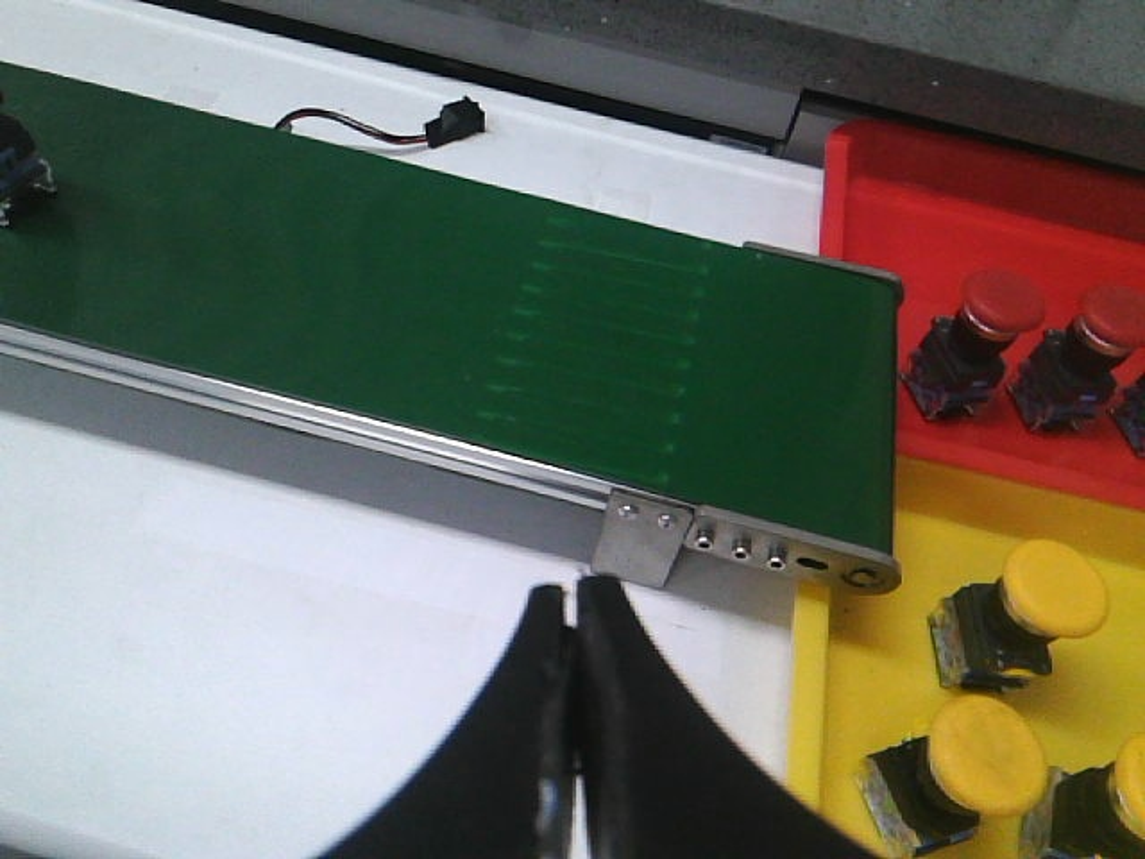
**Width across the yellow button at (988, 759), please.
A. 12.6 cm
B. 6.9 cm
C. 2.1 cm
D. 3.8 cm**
D

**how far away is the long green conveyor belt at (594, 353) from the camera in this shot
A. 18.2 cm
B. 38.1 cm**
B

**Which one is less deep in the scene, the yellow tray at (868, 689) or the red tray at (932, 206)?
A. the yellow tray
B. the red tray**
A

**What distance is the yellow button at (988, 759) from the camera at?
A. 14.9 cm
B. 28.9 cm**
B

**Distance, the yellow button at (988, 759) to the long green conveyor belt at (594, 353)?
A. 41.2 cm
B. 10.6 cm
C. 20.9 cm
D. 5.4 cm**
C

